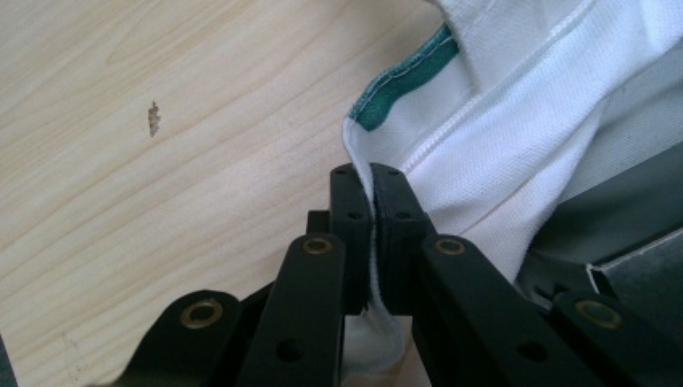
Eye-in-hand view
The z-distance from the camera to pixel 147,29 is 16.5 centimetres.
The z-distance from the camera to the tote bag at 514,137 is 10.4 centimetres.
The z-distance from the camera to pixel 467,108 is 11.0 centimetres.
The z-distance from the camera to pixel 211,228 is 14.8 centimetres.
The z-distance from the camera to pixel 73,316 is 15.5 centimetres.
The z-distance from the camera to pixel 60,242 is 16.1 centimetres.
